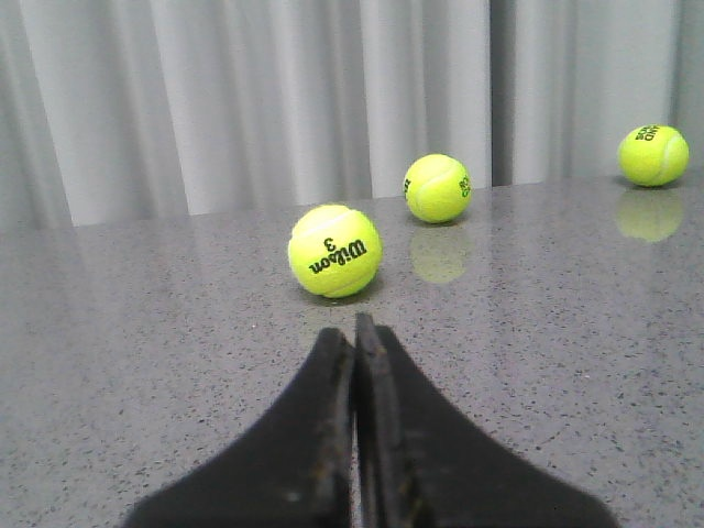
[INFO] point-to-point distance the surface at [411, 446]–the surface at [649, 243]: 43.5 centimeters
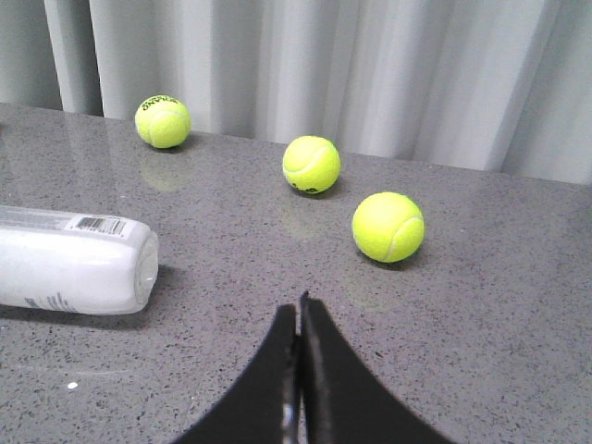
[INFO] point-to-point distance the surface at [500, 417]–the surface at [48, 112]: 67.5 centimeters
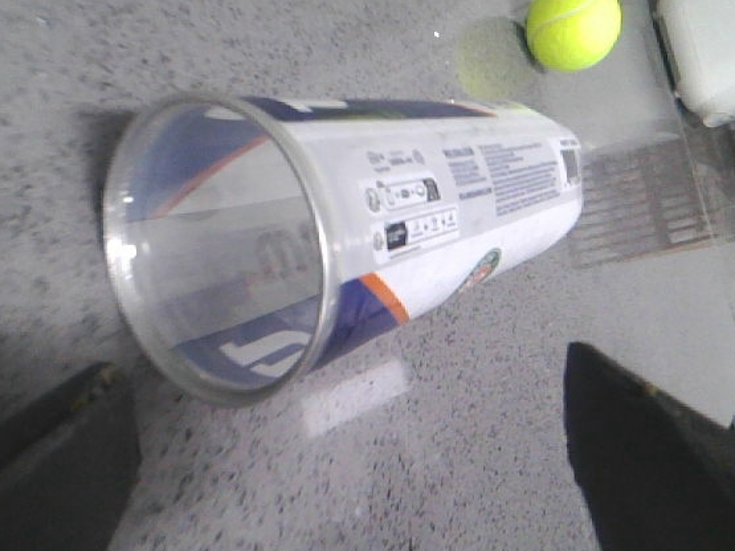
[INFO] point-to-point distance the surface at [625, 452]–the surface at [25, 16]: 17.8 centimeters
